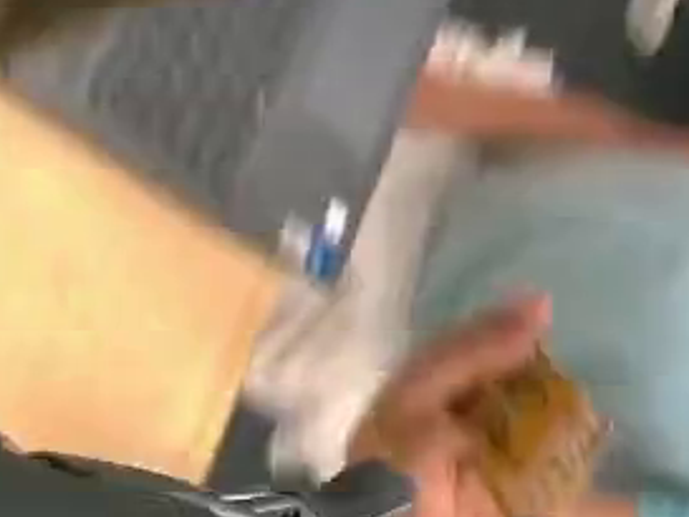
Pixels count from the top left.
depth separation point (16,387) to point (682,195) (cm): 31.8
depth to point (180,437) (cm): 59.3
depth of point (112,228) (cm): 53.8
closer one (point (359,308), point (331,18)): point (331,18)
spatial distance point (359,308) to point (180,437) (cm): 38.4
